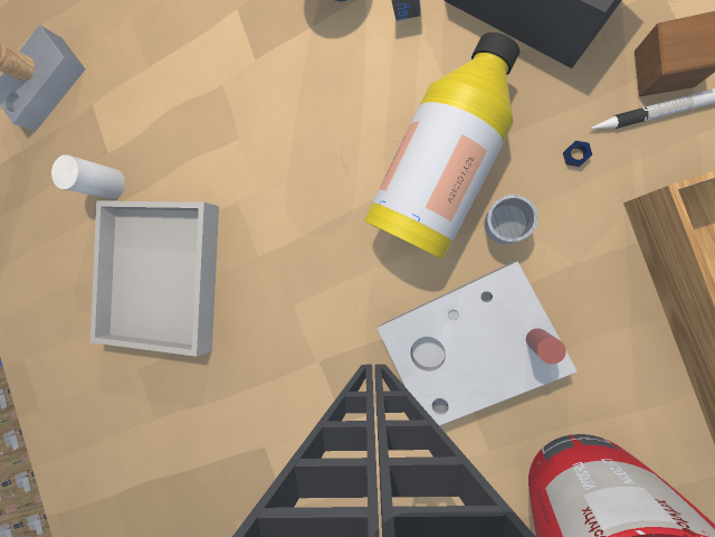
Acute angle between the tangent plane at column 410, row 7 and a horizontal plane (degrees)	90 deg
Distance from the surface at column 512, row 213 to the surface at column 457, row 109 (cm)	10 centimeters
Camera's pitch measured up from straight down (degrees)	14 deg
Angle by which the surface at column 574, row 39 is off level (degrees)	90 deg
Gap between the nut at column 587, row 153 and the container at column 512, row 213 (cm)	4 centimeters
